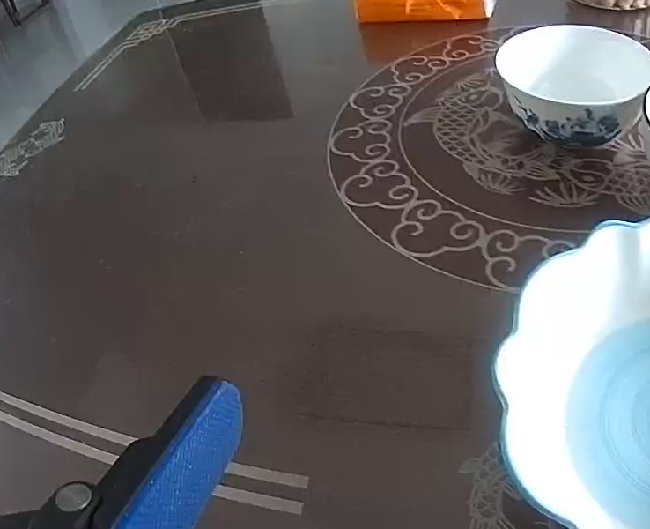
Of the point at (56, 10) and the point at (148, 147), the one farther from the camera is the point at (56, 10).
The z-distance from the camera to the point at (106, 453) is 28.2 cm.
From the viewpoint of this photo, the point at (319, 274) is 32.6 cm away.
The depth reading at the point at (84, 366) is 32.9 cm.
